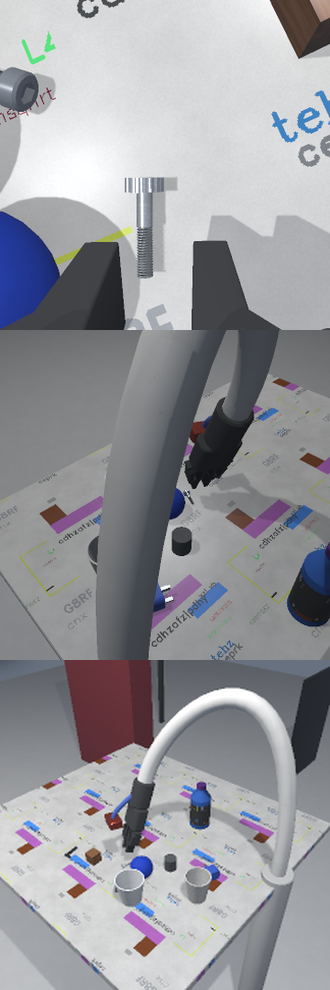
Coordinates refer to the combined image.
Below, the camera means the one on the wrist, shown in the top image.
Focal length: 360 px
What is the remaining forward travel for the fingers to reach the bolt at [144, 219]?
0.044m
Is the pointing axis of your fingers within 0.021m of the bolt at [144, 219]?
yes
